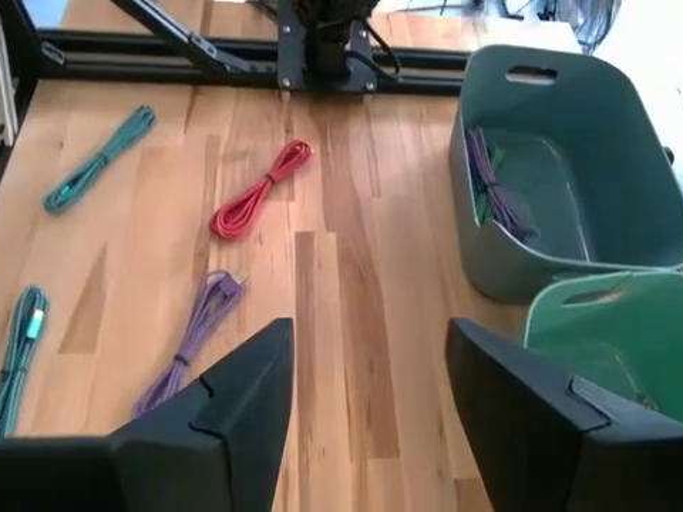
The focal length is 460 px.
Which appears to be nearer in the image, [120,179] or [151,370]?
[151,370]

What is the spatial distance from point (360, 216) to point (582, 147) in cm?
29.2

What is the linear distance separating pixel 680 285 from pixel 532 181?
0.225 metres

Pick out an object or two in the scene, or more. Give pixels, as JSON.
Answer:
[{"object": "purple cable", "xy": [504, 206]}]

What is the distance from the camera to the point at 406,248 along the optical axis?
1.676ft

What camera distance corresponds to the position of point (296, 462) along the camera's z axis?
1.281ft

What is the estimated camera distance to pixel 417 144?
1.938 ft

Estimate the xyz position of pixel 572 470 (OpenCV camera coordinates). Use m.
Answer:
(0.031, 0.029, 0.062)

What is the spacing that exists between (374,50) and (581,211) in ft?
1.124

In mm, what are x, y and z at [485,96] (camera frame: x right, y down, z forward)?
(173, -192, 558)

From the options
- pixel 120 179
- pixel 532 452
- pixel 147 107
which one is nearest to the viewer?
pixel 532 452

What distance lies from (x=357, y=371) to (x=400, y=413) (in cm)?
5.3

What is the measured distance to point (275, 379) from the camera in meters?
0.082

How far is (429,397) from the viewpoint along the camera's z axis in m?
0.432

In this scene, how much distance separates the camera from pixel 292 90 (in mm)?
597

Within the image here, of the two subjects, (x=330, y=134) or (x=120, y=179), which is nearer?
(x=120, y=179)

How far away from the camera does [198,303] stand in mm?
443

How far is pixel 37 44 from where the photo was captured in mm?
534
